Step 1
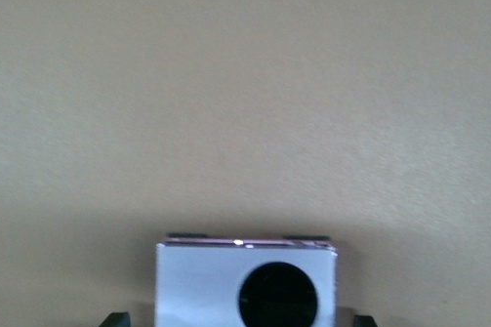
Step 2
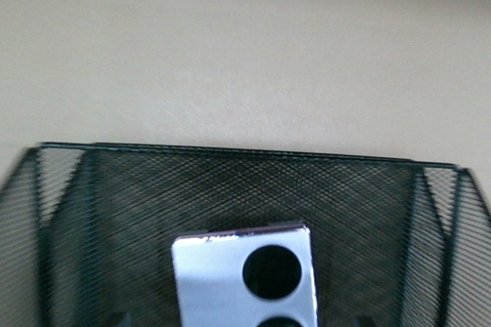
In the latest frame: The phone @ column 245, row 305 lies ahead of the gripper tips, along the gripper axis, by 1.6 inches.
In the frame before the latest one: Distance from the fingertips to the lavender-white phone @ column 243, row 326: 0.8 inches.
